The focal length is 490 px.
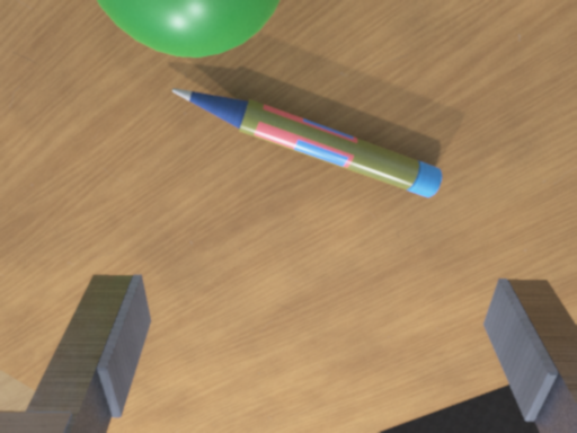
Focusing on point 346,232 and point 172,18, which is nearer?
point 172,18

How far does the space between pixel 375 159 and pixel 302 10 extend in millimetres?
70

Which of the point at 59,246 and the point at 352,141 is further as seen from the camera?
the point at 59,246

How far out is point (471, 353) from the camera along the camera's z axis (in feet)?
1.03

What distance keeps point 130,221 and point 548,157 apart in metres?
0.21

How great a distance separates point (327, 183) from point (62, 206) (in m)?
0.14

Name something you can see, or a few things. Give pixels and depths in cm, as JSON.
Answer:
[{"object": "marker", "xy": [320, 142], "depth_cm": 21.5}]

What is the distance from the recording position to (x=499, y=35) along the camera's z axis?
20.0 cm

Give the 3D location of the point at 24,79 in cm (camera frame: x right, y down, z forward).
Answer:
(-11.7, -6.1, 21.7)

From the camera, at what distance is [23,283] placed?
289 millimetres

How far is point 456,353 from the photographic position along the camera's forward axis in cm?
31.4

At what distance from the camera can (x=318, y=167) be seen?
238 mm

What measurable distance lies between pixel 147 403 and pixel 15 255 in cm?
14.7

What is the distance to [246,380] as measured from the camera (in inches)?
13.24

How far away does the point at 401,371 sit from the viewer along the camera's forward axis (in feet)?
1.07

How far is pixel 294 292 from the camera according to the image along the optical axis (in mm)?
287

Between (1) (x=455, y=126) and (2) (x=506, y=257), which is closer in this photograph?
(1) (x=455, y=126)

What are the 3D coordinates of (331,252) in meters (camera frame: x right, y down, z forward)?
(0.024, 0.020, 0.269)
